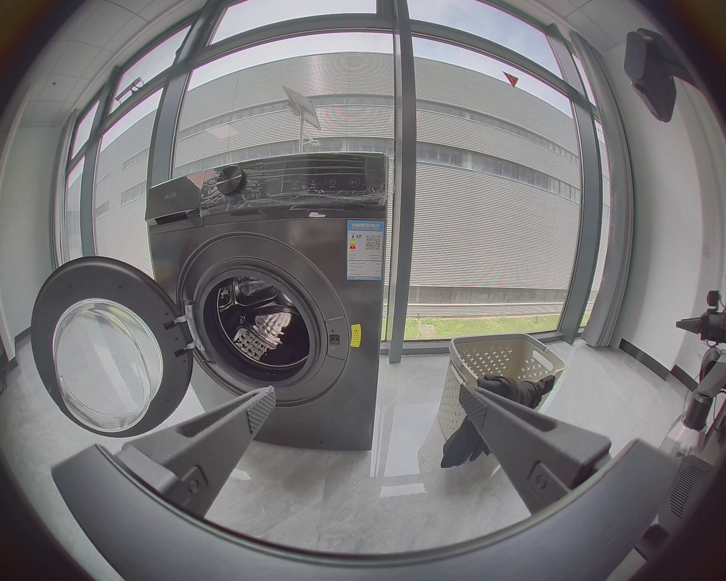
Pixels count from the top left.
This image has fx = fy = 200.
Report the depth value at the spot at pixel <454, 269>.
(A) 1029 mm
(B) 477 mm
(A)
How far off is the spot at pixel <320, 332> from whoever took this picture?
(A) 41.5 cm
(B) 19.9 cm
(A)
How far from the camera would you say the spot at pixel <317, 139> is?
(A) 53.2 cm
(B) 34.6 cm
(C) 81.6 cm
(C)
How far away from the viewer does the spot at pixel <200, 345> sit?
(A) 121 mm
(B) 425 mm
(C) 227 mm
(B)
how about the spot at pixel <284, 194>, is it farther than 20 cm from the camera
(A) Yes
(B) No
(A)
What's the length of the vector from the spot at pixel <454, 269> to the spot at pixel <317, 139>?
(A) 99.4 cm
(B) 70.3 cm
(A)
